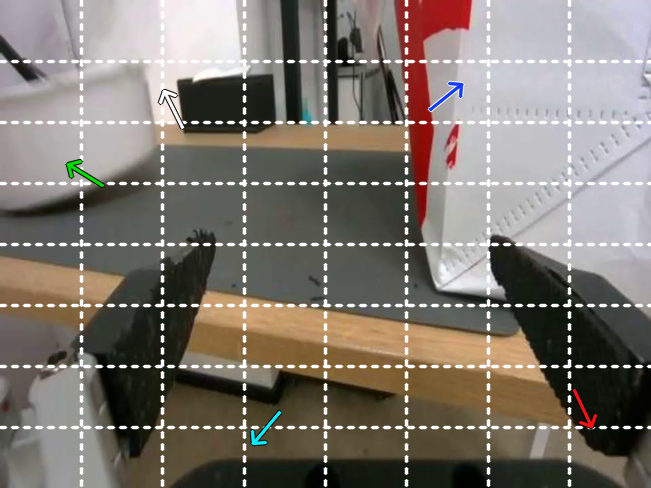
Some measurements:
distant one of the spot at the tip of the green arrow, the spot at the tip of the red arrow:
spot at the tip of the green arrow
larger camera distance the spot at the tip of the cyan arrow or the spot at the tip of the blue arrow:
spot at the tip of the cyan arrow
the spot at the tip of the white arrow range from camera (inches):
37.1
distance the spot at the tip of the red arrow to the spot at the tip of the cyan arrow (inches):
47.7
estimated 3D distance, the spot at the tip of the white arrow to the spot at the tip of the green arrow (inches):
25.9
